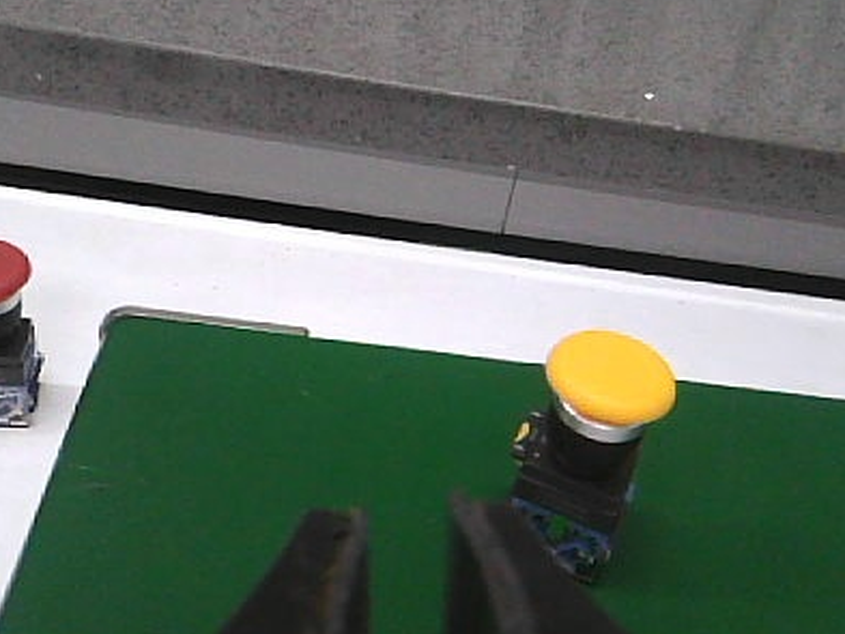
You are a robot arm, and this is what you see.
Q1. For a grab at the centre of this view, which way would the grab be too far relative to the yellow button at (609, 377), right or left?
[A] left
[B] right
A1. A

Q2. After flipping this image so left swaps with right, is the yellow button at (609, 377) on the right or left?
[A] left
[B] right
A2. A

